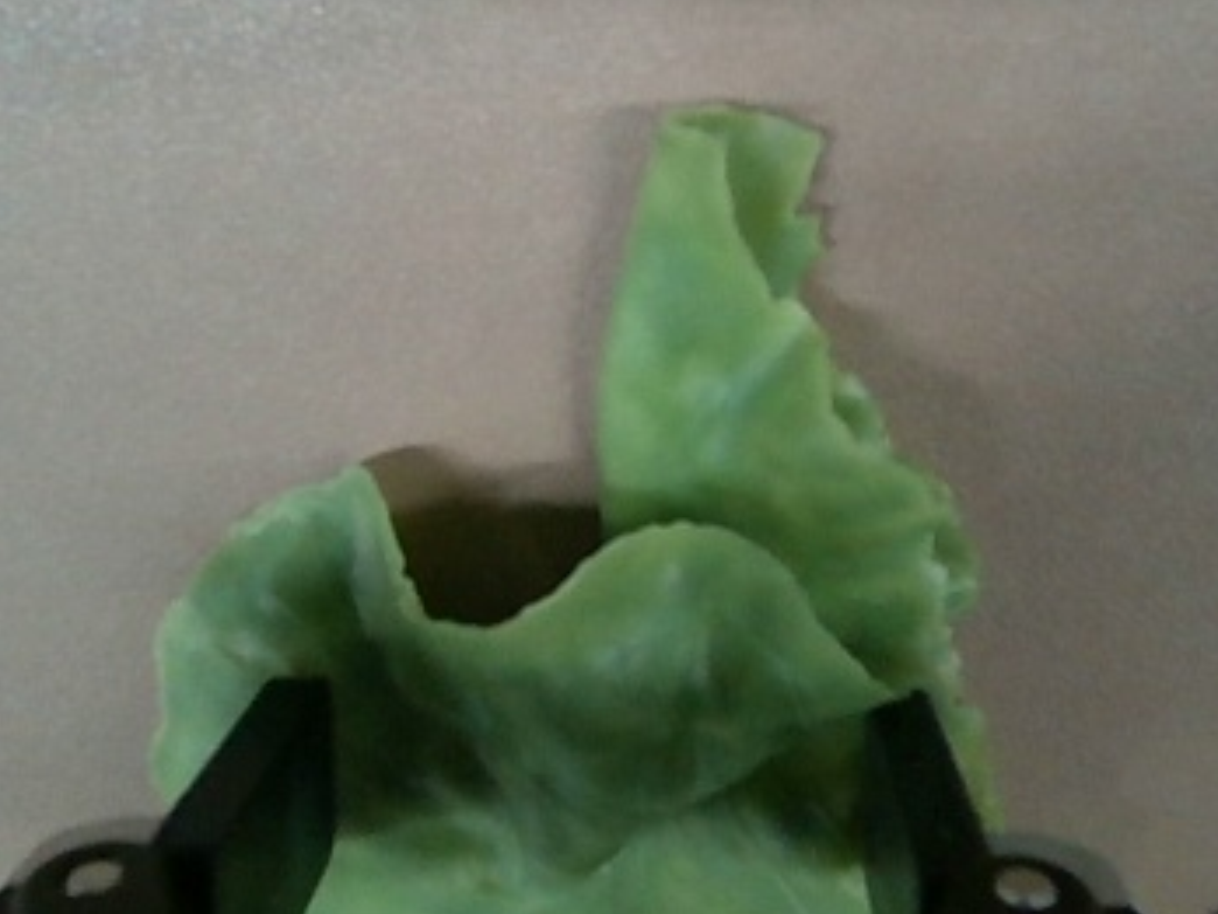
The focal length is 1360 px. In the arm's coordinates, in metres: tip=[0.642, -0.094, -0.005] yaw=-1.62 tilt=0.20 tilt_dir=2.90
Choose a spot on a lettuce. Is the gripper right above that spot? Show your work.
Lettuce: at (596, 719)
Spot straight below the gripper: (594, 787)
Offset right in the image ≈ 0.004 m
Offset up in the image ≈ 0.025 m
Image right, in the arm's axes = (cos(yaw), sin(yaw)) = (cos(-1.62), sin(-1.62)) = (-0.049, -0.999)
Image up, in the arm's axes = (-sin(yaw), cos(yaw)) = (0.999, -0.049)
Move = offset right × image right + offset up × image up = 0.004 × (-0.049, -0.999) + 0.025 × (0.999, -0.049) = (0.025, -0.005) m
New position = tip + move = (0.642, -0.094) + (0.025, -0.005) = (0.667, -0.099) m
Length of the move = √(0.025² + (-0.005)²) = 0.025 m
Lined up (within 0.02 m)? 0.025 ≥ 0.02, so no
